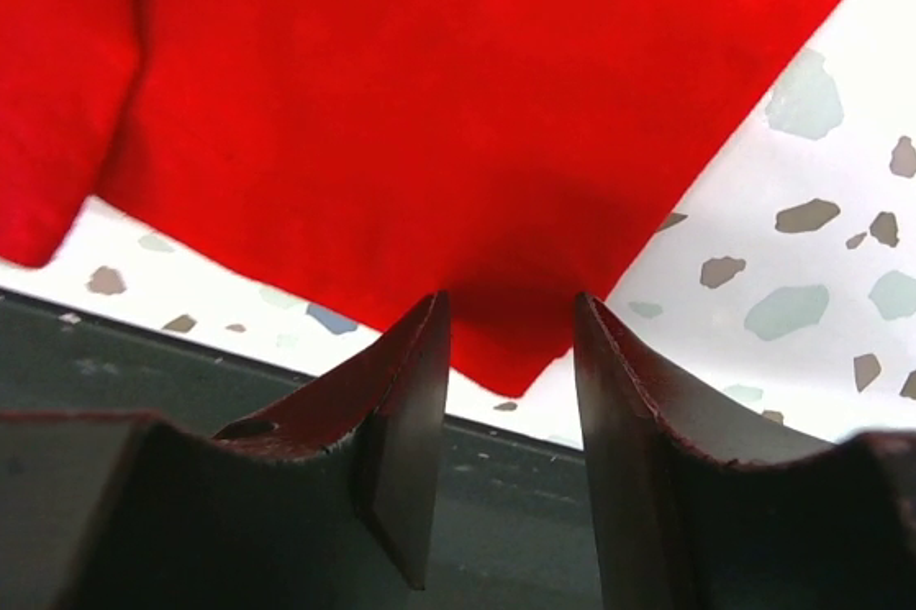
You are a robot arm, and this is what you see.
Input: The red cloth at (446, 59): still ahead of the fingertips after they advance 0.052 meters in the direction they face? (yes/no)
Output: no
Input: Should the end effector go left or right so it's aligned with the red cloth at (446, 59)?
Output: left
